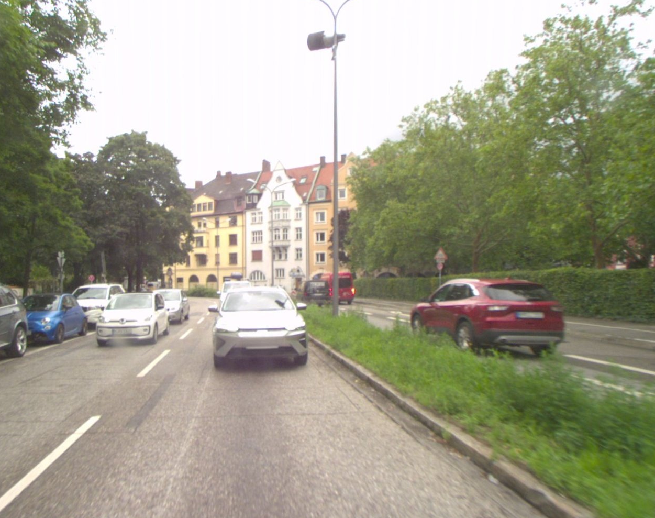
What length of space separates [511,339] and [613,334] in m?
8.48

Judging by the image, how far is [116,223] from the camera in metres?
38.7

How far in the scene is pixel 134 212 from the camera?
131ft

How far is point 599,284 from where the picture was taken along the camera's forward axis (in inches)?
786

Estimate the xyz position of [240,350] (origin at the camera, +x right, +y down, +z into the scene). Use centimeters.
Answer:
(-156, 157, 794)

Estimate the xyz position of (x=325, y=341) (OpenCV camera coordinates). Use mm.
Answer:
(-184, 2137, 12372)

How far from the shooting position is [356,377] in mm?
7944

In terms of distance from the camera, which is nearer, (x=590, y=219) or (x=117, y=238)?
(x=590, y=219)

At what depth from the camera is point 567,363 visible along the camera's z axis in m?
10.3

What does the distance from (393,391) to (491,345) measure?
3.70m

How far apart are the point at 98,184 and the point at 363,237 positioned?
2595 centimetres

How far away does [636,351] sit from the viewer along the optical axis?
44.5ft

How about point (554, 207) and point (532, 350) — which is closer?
point (532, 350)

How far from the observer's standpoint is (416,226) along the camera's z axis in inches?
1456

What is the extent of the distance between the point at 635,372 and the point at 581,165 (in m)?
18.0

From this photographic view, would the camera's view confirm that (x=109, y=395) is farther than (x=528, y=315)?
No

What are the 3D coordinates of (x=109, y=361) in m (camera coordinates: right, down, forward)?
(-5.10, 2.34, 10.15)

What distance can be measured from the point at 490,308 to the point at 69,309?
11.2 metres

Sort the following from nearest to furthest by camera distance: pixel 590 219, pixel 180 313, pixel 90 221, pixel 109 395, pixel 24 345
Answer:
pixel 109 395, pixel 24 345, pixel 180 313, pixel 590 219, pixel 90 221

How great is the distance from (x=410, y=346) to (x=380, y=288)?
1405 inches

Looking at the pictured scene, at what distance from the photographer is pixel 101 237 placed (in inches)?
1433

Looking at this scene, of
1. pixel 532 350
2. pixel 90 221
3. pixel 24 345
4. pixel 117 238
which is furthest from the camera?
pixel 90 221

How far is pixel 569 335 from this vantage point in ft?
30.9
